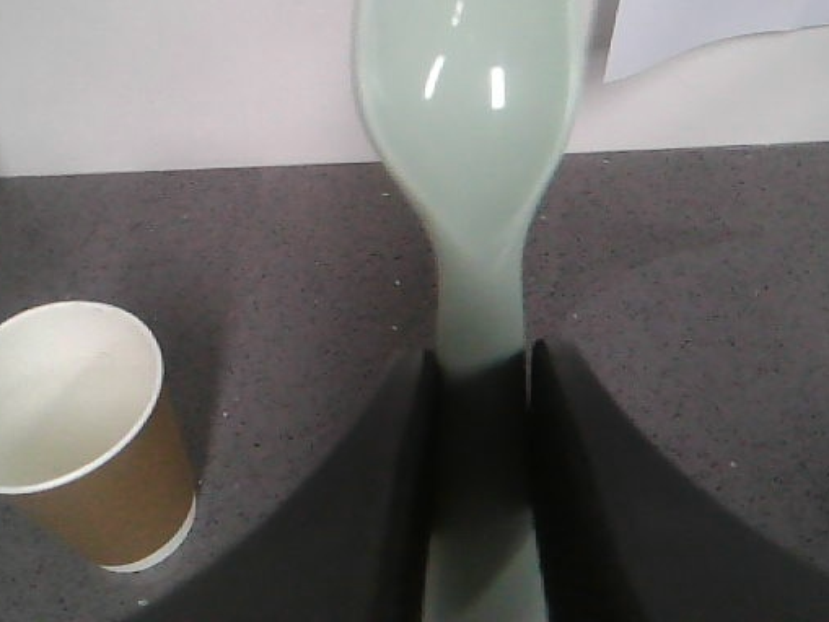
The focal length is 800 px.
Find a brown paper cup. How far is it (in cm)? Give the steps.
Pixel: (83, 429)
Endpoints: (87, 302), (87, 557)
Apparent size = 557 − 302 = 255 px
Physical size ≈ 12.2 cm
Distance = focal length × physical size ÷ apparent size = 800 × 12.2 ÷ 255 = 38.3 cm
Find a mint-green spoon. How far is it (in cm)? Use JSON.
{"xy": [469, 52], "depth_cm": 14.2}
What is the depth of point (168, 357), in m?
0.50
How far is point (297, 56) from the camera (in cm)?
54.8
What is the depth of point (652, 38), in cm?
49.6
